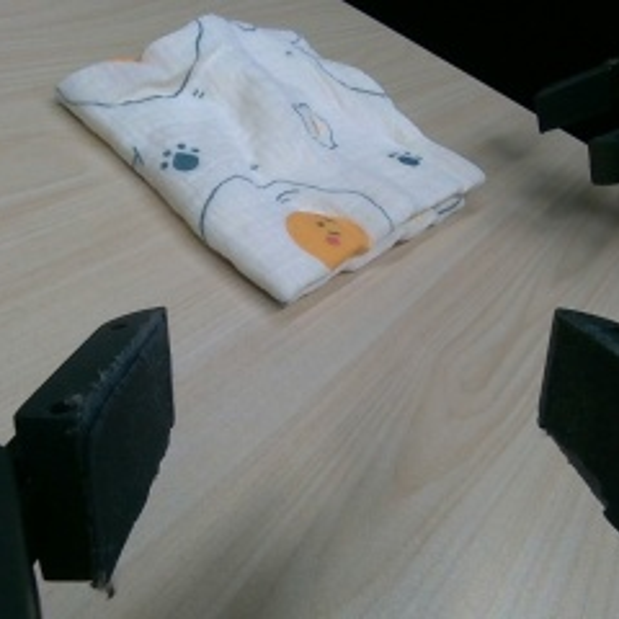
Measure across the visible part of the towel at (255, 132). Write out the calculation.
Actual span: about 13.8 cm
Edges: (151, 44), (389, 246)
Span in pixels = sqrt((389 - 151)^2 + (246 - 44)^2) = 312 px
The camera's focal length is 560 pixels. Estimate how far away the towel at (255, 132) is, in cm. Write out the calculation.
Distance from the camera = focal length * actual span / span in pixels = 560 * 13.8 / 312 = 24.8 cm
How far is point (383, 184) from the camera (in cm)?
24.0
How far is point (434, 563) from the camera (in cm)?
14.3
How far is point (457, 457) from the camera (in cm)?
16.9
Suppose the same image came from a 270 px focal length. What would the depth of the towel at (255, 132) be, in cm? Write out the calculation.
Distance from the camera = focal length * actual span / span in pixels = 270 * 13.8 / 312 = 11.9 cm
